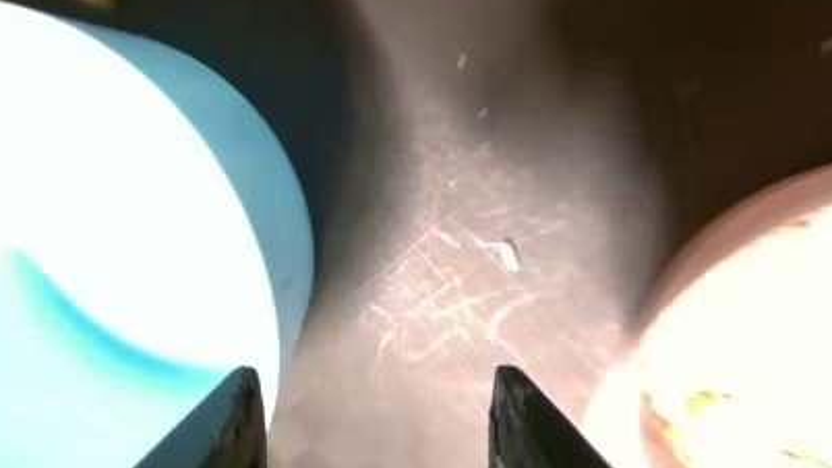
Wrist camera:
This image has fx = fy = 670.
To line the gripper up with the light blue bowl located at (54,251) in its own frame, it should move 8.9 centimetres left and 2.5 centimetres down.
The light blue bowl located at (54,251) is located 12.9 centimetres from the end effector's fingertips.
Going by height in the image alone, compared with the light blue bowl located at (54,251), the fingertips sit lower.
